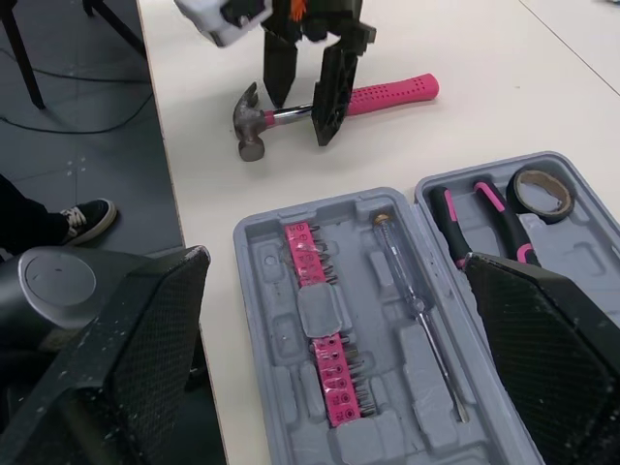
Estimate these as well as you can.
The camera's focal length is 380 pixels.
* **pixel (513, 251) camera distance:** 24 centimetres
* **pixel (481, 182) or pixel (278, 449) nearer camera:** Pixel (278, 449)
* **pixel (430, 311)–pixel (481, 182) distance:** 10 centimetres
* **straight-line distance pixel (278, 449) to pixel (337, 125):** 22 centimetres
* **pixel (179, 344) distance from viewpoint:** 8 centimetres
* **pixel (409, 330) z-depth:** 22 centimetres
* **depth offset pixel (337, 125) relative to pixel (430, 311):** 6 centimetres
* **point-to-point distance pixel (409, 330)–pixel (179, 344):** 17 centimetres
